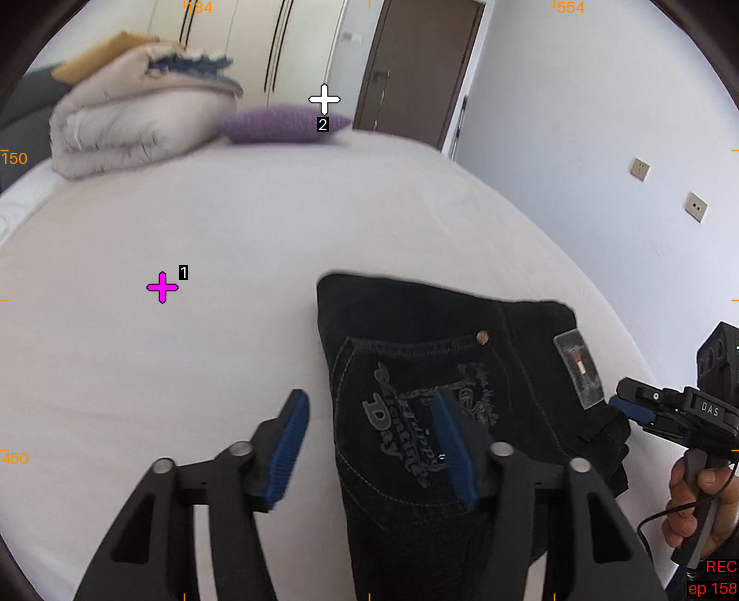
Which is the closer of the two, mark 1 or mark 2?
mark 1
